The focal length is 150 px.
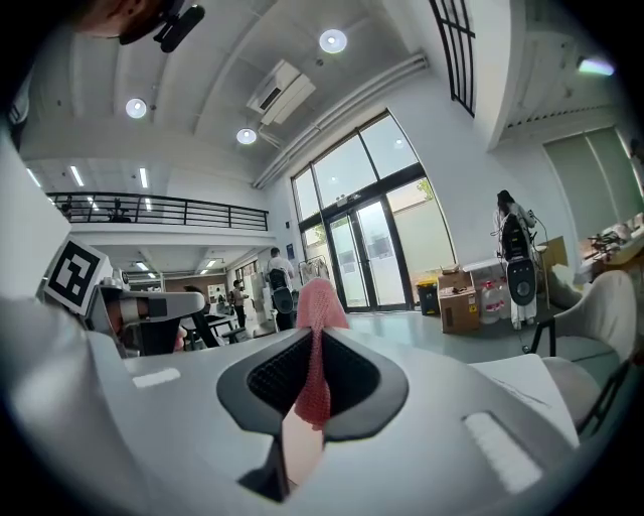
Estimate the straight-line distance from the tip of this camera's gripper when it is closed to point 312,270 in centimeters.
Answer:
365.9

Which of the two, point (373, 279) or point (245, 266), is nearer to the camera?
point (373, 279)

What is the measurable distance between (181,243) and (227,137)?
11.305ft

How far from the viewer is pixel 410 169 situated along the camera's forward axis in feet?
7.97

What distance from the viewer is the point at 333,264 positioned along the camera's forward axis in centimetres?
363.2

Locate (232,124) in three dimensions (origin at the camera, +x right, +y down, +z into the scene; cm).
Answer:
(-247.7, -373.6, 326.3)

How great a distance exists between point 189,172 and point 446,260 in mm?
6543

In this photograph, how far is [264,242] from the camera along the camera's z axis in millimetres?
4558

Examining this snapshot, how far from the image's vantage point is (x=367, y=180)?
3.06 m

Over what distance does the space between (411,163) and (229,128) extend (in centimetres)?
488.4

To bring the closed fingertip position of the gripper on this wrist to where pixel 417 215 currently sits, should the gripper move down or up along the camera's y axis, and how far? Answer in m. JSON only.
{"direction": "up", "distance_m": 0.761}

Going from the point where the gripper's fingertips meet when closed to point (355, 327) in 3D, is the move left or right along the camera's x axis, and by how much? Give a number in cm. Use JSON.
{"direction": "right", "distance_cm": 67.7}

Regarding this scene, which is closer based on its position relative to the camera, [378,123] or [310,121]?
[378,123]

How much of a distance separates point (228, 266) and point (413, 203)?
7.21 meters

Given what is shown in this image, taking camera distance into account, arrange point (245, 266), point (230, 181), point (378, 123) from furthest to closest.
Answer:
1. point (245, 266)
2. point (230, 181)
3. point (378, 123)

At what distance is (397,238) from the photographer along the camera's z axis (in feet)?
8.85

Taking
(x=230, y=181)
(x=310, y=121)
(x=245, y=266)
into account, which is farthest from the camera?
(x=245, y=266)

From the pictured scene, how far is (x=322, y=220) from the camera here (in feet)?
12.57

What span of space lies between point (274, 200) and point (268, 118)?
2.45 m

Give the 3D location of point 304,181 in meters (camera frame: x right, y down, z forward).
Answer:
(-0.440, -2.192, 4.381)

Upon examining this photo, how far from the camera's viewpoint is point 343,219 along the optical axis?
11.487ft

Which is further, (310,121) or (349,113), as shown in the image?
(310,121)

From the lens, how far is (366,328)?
241.1 centimetres

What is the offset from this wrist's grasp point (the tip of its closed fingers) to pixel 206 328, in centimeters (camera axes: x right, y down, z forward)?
(-65.4, 38.4, 62.4)

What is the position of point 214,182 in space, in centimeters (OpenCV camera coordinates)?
(-317.1, -216.7, 388.7)

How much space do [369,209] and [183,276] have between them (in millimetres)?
7974

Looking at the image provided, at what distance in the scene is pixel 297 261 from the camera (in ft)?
13.61
